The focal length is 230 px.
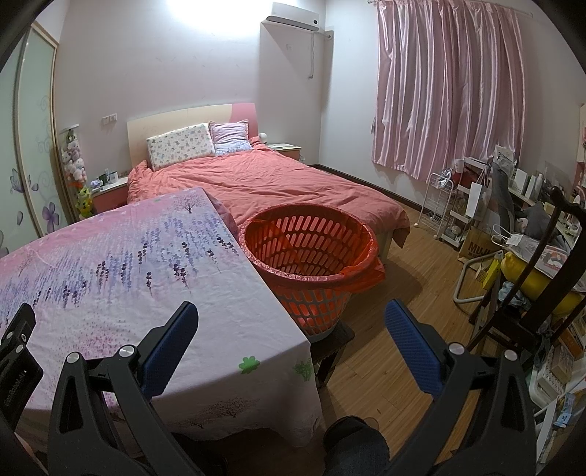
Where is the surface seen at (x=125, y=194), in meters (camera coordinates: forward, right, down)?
(1.622, -1.525, -0.396)

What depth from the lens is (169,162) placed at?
1787mm

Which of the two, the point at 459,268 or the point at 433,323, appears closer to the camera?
the point at 433,323

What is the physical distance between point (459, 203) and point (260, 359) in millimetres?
2062

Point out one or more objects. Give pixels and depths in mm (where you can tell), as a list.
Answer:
- dark chair (531, 264)
- orange cover (264, 183): 1412 mm
- red slatted plastic basket (308, 253): 601 mm

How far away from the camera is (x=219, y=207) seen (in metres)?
0.682

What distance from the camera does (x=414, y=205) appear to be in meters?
2.294

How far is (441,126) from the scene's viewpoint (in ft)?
5.381

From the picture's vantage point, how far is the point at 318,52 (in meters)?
2.364

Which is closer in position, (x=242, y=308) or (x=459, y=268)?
(x=242, y=308)

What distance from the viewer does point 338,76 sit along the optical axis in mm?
2446

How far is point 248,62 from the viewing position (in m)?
1.985

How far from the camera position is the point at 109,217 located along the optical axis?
0.469 metres

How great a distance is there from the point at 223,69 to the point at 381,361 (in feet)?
9.390

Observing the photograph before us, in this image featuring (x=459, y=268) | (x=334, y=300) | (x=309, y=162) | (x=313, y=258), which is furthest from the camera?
(x=309, y=162)

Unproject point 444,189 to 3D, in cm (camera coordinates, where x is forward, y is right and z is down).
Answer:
(162.4, 132.7, -42.8)

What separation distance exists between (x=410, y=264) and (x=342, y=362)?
3.091 feet

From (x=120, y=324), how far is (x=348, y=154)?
3070mm
